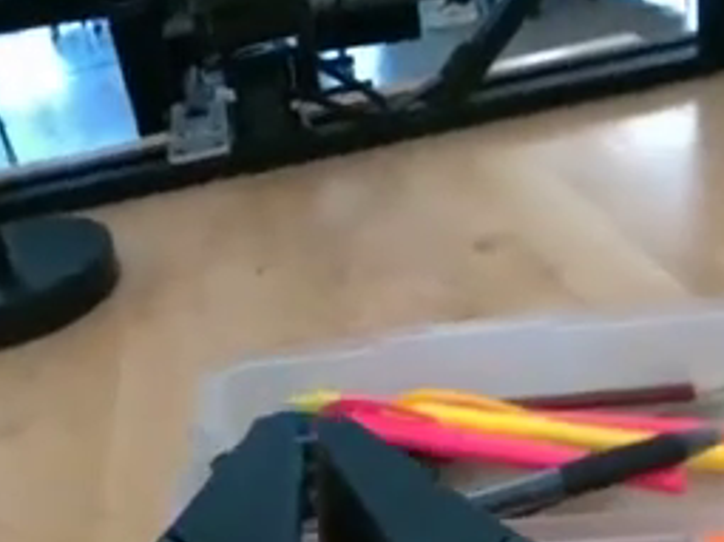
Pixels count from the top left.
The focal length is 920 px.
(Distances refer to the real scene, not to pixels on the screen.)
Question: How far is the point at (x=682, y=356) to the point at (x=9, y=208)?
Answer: 52 cm

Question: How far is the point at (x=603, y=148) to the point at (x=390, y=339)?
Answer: 31 cm

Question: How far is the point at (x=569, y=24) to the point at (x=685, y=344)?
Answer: 341 cm

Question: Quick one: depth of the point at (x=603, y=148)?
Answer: 65 cm

